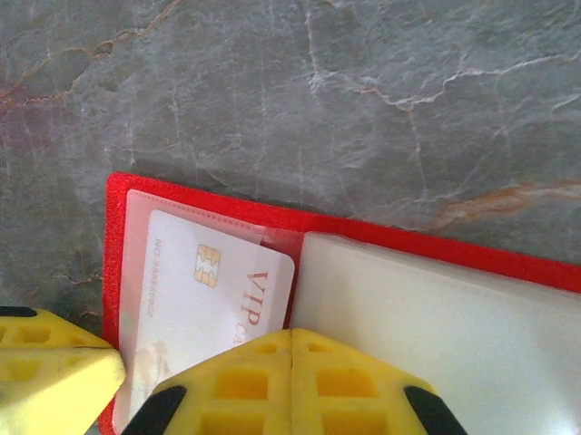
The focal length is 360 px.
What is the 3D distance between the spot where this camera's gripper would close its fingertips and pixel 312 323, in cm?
0.8

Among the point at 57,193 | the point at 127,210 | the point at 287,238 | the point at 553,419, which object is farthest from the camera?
the point at 57,193

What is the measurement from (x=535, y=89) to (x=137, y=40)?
124 mm

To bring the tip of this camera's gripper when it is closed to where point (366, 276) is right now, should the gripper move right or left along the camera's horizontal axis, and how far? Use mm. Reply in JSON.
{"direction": "right", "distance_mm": 17}

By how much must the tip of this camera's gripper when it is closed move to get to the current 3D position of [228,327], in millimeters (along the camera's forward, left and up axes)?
(10, 20, 2)

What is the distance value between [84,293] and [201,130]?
86 millimetres

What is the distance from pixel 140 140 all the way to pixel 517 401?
0.434 feet

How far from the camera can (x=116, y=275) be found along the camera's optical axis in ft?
0.425

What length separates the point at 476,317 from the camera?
0.075 metres

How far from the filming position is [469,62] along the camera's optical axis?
83 millimetres

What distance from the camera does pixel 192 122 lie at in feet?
0.383

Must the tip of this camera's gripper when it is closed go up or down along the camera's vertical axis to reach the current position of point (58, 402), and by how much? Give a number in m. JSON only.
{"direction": "down", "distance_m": 0.022}

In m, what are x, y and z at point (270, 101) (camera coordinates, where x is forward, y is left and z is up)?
(0.105, 0.007, 0.033)

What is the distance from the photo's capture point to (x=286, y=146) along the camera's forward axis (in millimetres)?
103

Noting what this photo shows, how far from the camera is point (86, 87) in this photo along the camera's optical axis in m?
0.137

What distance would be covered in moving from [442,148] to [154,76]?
0.098 m

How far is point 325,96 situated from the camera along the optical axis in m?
0.098

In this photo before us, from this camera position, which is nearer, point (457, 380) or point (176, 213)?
point (457, 380)

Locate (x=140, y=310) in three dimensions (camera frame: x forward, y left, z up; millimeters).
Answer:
(122, 53, -33)

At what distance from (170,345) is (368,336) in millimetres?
67

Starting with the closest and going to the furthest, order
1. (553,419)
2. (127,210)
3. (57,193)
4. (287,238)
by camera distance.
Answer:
(553,419) < (287,238) < (127,210) < (57,193)

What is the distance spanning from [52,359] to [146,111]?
0.286 feet

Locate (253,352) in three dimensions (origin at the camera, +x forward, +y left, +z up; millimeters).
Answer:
(77, 9, -30)

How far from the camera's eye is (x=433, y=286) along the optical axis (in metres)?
0.079

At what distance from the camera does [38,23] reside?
147mm

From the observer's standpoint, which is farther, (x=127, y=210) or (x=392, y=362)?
(x=127, y=210)

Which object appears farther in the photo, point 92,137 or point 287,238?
point 92,137
